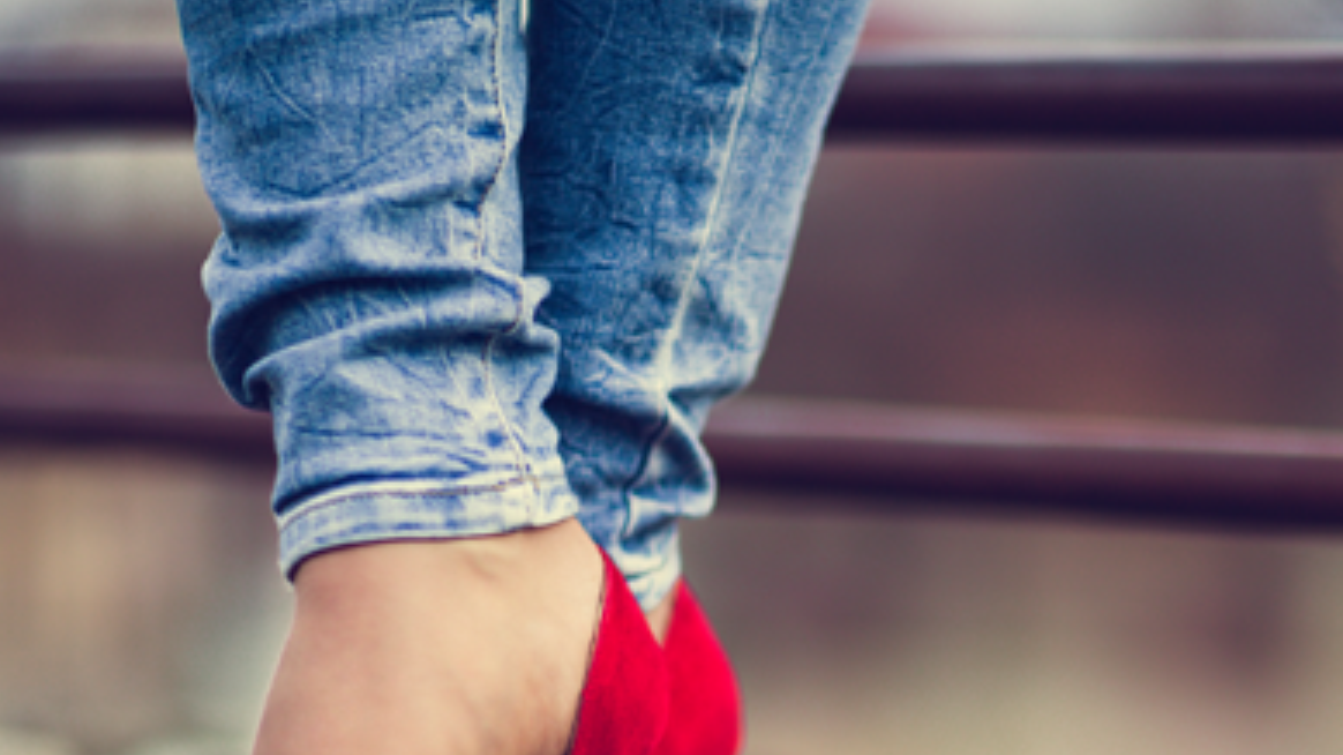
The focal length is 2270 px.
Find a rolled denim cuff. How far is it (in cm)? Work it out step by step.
Position in the image: (424, 510)
Edge pixels: (278, 531), (572, 493)
Size in pixels = √((572 − 278)² + (531 − 493)²) = 296 px
True size ≈ 9.6 cm
Distance from the camera = focal length × true size ÷ size in pixels = 2270 × 9.6 ÷ 296 = 73.6 cm
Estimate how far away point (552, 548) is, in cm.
77.4
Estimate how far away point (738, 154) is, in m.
0.819
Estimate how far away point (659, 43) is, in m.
0.794
